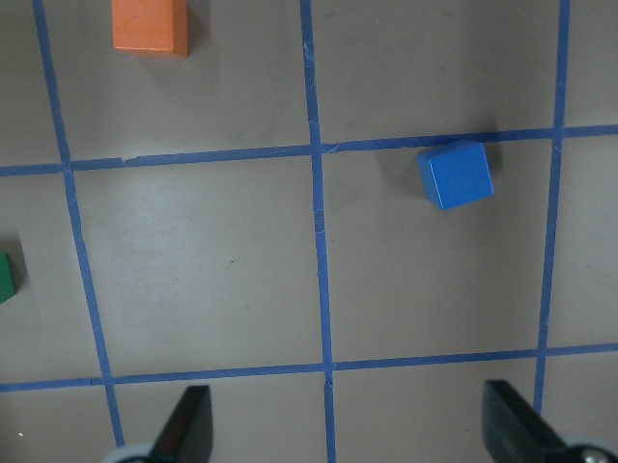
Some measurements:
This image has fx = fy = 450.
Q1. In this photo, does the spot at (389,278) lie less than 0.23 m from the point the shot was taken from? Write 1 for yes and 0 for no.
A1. 0

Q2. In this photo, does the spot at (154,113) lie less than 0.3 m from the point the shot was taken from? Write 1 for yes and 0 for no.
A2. 0

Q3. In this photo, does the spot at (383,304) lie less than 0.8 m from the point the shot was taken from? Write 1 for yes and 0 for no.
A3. 1

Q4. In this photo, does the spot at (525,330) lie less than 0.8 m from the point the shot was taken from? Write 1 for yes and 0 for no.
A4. 1

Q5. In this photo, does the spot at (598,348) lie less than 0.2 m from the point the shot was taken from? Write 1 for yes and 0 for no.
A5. 0

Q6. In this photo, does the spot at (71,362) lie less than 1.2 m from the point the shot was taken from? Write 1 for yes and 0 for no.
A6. 1

